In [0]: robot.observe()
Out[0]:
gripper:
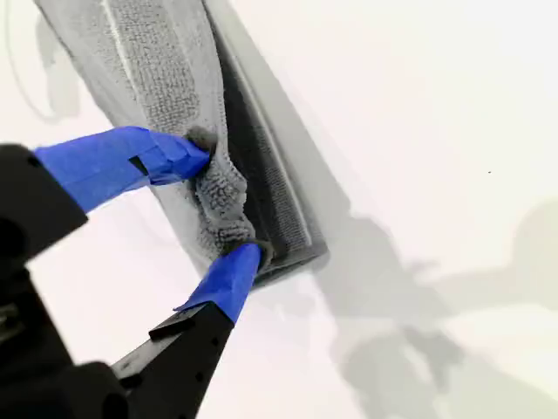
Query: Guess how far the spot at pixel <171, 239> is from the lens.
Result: 260 millimetres
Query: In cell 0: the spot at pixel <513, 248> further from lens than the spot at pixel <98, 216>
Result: no
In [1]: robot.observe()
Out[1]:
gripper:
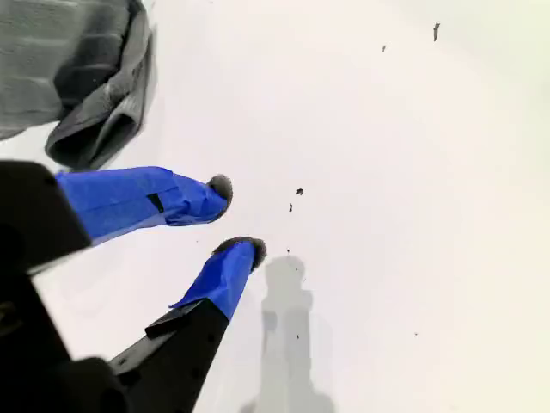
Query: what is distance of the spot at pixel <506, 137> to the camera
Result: 134 millimetres
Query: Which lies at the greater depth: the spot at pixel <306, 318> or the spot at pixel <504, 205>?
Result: the spot at pixel <306, 318>
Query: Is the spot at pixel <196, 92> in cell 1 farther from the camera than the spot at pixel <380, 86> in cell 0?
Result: yes
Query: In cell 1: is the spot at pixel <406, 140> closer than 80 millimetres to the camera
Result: no
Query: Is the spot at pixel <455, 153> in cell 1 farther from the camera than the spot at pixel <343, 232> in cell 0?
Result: no
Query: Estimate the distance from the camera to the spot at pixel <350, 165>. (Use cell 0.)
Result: 186 millimetres
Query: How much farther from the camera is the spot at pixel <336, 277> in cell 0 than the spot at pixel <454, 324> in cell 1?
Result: 82 millimetres
